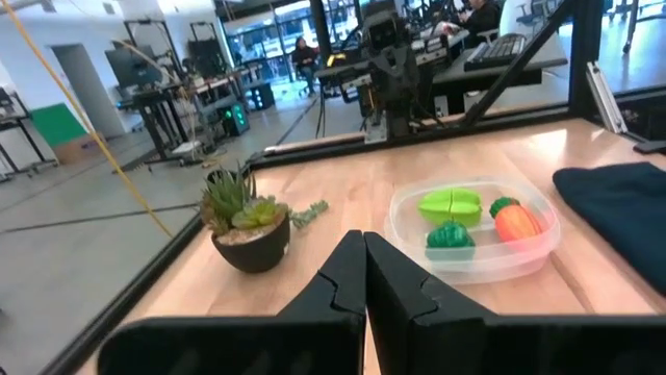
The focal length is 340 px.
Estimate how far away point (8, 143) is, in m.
4.87
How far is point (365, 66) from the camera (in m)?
0.56
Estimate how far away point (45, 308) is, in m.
2.06
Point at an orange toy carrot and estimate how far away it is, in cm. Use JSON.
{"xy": [516, 223], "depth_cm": 35.6}
